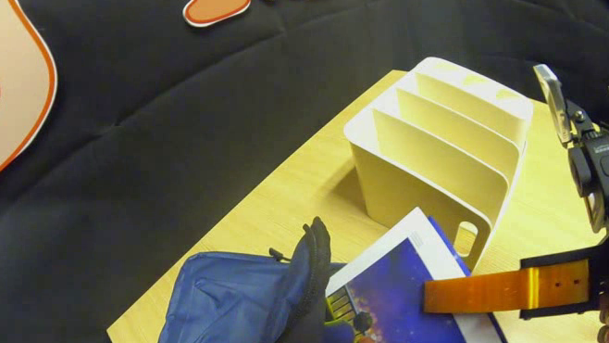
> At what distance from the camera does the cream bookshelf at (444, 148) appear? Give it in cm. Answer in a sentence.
The cream bookshelf at (444, 148) appears at a camera distance of 38.0 centimetres.
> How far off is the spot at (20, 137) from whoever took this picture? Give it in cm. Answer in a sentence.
The distance between the camera and the spot at (20, 137) comes out to 21.6 centimetres.
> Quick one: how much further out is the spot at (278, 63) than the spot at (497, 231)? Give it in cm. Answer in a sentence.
Along the optical axis, the spot at (278, 63) is offset behind the spot at (497, 231) by 11.3 centimetres.
